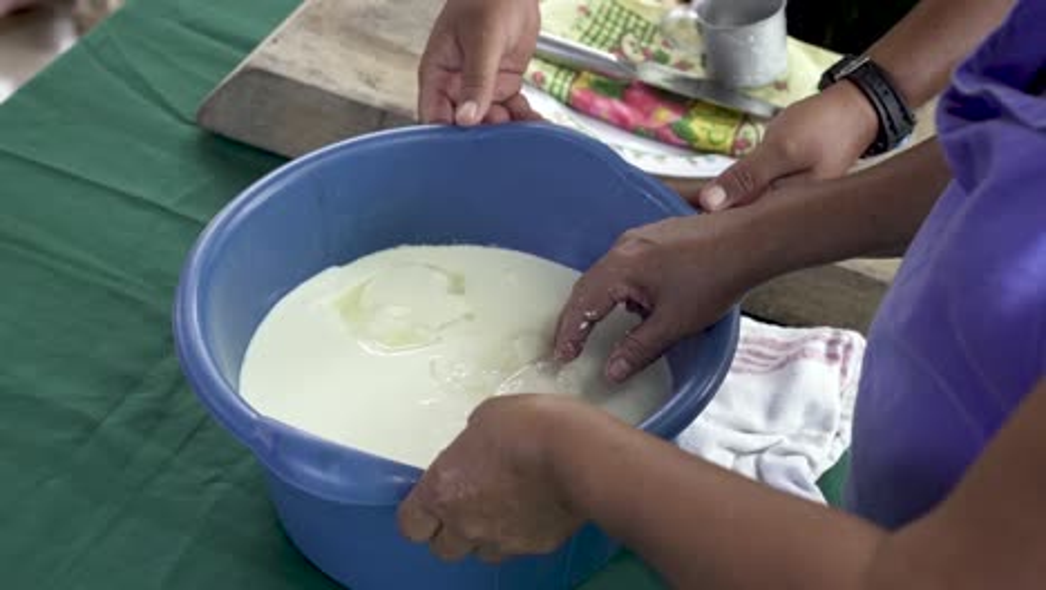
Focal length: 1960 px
Which of these two is further from the camera: the blue bucket rim, the white towel at (x=783, y=407)?
Answer: white towel
Which of these two is further from the camera: the spot at pixel (x=229, y=262), the spot at pixel (x=238, y=34)?
Answer: spot at pixel (x=238, y=34)
Which of these two is further from the camera: the spot at pixel (x=215, y=177), the spot at pixel (x=924, y=356)?
Answer: spot at pixel (x=215, y=177)
2m — is the black wristwatch closer than that to the camera? Write 1 for yes and 0 for no.
Answer: 1
How far from the camera would you say the white plate is, in meters? Leave out the unit.
Answer: 1.59
What distance separates the white towel at (x=783, y=407) from the blue bucket rim at (x=387, y=468), in meters? Leave out the unit.
Answer: 0.36
